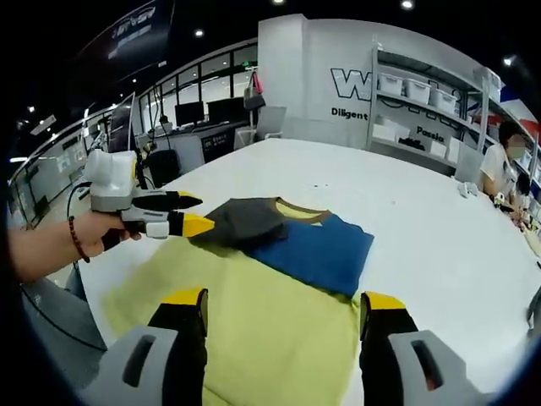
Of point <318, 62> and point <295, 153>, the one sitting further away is point <318, 62>.
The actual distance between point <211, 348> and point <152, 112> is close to six thousand four hundred two millimetres.
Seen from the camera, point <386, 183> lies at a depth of five hundred thirty-one millimetres.
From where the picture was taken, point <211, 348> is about one hundred fifty-one millimetres away.
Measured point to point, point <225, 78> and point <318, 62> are two thousand two hundred fifteen millimetres apart.
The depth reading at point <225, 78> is two thousand nine hundred seventy-one millimetres.
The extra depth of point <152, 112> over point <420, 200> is three thousand four hundred sixty-eight millimetres.
